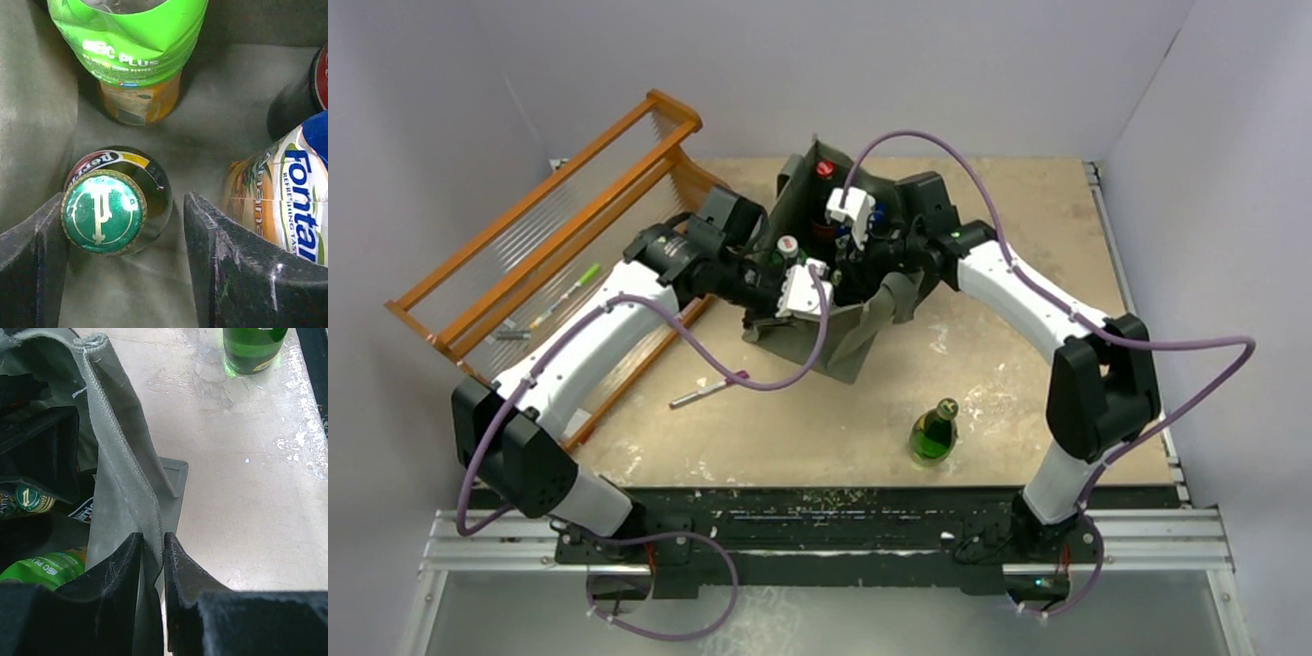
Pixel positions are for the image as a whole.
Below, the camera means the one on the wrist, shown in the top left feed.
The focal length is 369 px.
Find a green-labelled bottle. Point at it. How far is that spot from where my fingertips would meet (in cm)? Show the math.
Where the fingertips would meet: pixel (127, 199), depth: about 15.0 cm
Green-labelled bottle: pixel (129, 15), depth: about 12.3 cm
Forward = object depth - fingertip depth = 12.3 - 15.0 = -2.7 cm
Right of the fingertips: about 0.1 cm
Down from the fingertips: about -6.4 cm
Distance = sqrt(forward^2 + right^2 + down^2) = sqrt((-2.7)^2 + 0.1^2 + (-6.4)^2) = 6.9 cm
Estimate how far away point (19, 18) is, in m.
0.171
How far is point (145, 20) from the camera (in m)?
0.125
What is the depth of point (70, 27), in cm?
13.9
